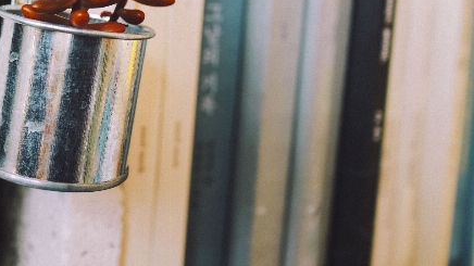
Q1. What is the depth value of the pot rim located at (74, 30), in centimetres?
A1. 37.1 centimetres

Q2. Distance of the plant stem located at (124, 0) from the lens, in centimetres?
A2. 38.7 centimetres

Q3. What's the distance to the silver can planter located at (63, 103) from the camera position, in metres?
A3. 0.378 metres

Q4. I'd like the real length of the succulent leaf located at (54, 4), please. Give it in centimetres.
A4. 1.7 centimetres

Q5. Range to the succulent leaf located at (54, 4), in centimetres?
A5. 37.3 centimetres

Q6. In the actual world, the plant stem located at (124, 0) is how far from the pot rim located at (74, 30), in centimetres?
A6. 2.8 centimetres

